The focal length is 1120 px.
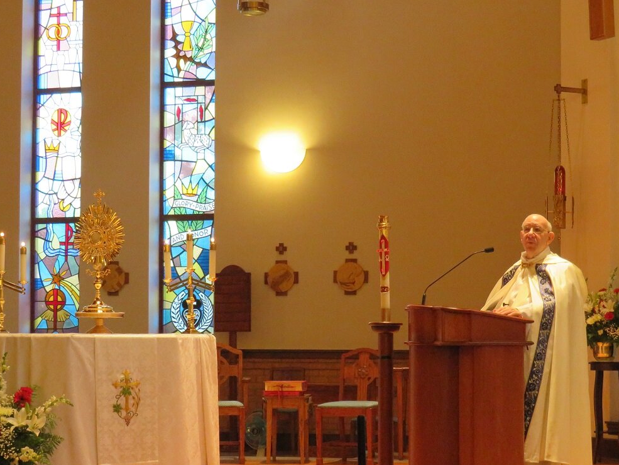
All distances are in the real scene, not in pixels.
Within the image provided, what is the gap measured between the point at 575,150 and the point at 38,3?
18.1ft

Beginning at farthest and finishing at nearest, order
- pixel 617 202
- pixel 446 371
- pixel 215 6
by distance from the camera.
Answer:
pixel 215 6
pixel 617 202
pixel 446 371

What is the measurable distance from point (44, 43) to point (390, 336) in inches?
275

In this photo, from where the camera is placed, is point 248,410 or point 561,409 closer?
point 561,409

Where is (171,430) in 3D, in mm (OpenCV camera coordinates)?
(-705, 1010, 5723)

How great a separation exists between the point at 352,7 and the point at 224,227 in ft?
7.41

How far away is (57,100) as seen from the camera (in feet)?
36.1

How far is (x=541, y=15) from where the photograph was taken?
942cm

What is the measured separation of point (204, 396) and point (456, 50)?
475 cm

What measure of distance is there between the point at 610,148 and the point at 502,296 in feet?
11.1

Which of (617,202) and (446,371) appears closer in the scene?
(446,371)

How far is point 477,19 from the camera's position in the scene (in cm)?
959

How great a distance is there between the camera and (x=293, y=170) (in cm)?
999

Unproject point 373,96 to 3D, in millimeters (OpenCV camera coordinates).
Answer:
(560, -1184, 9821)

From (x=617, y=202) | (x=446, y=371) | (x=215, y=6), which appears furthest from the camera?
(x=215, y=6)

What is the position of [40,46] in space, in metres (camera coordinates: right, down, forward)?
(-2.63, -1.81, 11.13)

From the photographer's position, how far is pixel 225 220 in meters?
10.2

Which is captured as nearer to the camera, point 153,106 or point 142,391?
point 142,391

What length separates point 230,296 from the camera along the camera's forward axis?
9.93m

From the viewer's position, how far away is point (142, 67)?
1052 centimetres

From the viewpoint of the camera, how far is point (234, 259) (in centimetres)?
1007

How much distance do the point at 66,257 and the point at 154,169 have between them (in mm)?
1227

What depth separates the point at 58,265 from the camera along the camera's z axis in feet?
35.4
